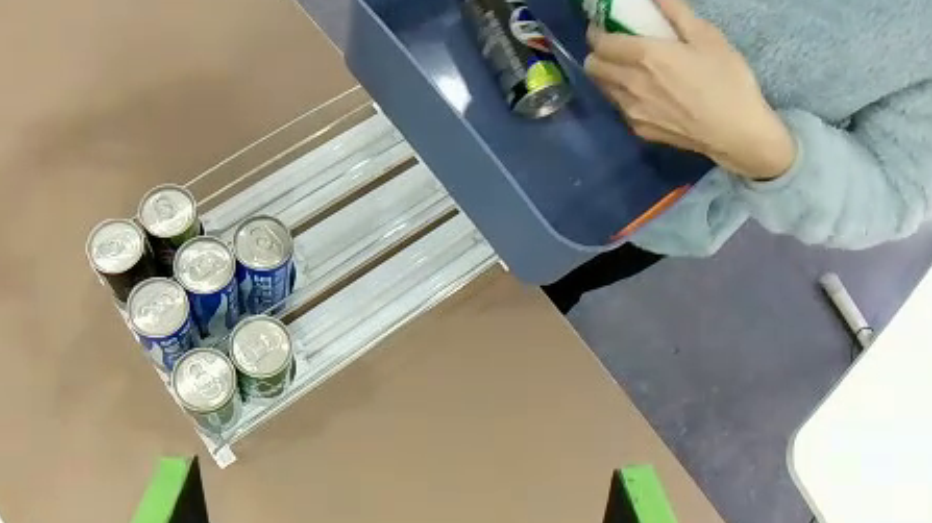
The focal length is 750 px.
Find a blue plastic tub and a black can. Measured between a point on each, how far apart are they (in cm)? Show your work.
Blue plastic tub: at (557, 188), depth ≈ 64.1 cm
Black can: at (511, 42), depth ≈ 61.2 cm
Offset in the image plane ≈ 12.9 cm
Depth offset = 64.1 - 61.2 = 2.9 cm
Total distance = sqrt(offset in the image plane^2 + depth offset^2) = sqrt(12.9^2 + 2.9^2) = 13.2 cm
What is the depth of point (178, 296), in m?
0.594
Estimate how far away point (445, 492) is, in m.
0.712
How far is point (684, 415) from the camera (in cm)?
176.8
